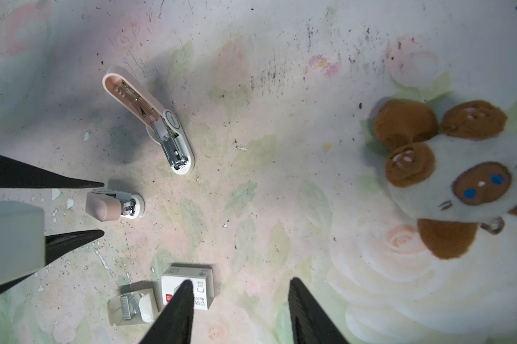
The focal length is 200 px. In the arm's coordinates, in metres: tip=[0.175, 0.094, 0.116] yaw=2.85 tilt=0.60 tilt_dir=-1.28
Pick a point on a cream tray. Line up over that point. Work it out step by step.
Cream tray: at (131, 302)
Going straight down, the gripper lands at: (275, 232)
Gap right in the image ~ -0.183 m
Gap up in the image ~ -0.094 m
Image right, in the arm's axes = (cos(yaw), sin(yaw)) = (cos(2.85), sin(2.85)) = (-0.958, 0.287)
Image up, in the arm's axes = (-sin(yaw), cos(yaw)) = (-0.287, -0.958)
Move = gap right * image right + gap up * image up = -0.183 * (-0.958, 0.287) + (-0.094) * (-0.287, -0.958) = (0.202, 0.038) m
Goal = tip + move = (0.175, 0.094) + (0.202, 0.038) = (0.377, 0.132) m
Length of the move = sqrt(0.202**2 + 0.038**2) = 0.206 m
Lined up already (within 0.02 m)? 0.206 >= 0.02, so no
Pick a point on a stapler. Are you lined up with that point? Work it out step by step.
Stapler: at (112, 204)
Going straight down, the gripper lands at: (275, 232)
Gap right in the image ~ -0.164 m
Gap up in the image ~ 0.026 m
Image right, in the arm's axes = (cos(yaw), sin(yaw)) = (cos(2.85), sin(2.85)) = (-0.958, 0.287)
Image up, in the arm's axes = (-sin(yaw), cos(yaw)) = (-0.287, -0.958)
Move = gap right * image right + gap up * image up = -0.164 * (-0.958, 0.287) + 0.026 * (-0.287, -0.958) = (0.150, -0.072) m
Goal = tip + move = (0.175, 0.094) + (0.150, -0.072) = (0.325, 0.022) m
Length of the move = sqrt(0.150**2 + (-0.072)**2) = 0.166 m
Lined up (within 0.02 m)? 0.166 >= 0.02, so no
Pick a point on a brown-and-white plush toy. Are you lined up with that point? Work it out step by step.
Brown-and-white plush toy: at (441, 180)
Going straight down, the gripper lands at: (275, 232)
Gap right in the image ~ 0.113 m
Gap up in the image ~ 0.048 m
Image right, in the arm's axes = (cos(yaw), sin(yaw)) = (cos(2.85), sin(2.85)) = (-0.958, 0.287)
Image up, in the arm's axes = (-sin(yaw), cos(yaw)) = (-0.287, -0.958)
Move = gap right * image right + gap up * image up = 0.113 * (-0.958, 0.287) + 0.048 * (-0.287, -0.958) = (-0.122, -0.014) m
Goal = tip + move = (0.175, 0.094) + (-0.122, -0.014) = (0.053, 0.080) m
Length of the move = sqrt((-0.122)**2 + (-0.014)**2) = 0.123 m
Lined up (within 0.02 m)? 0.123 >= 0.02, so no
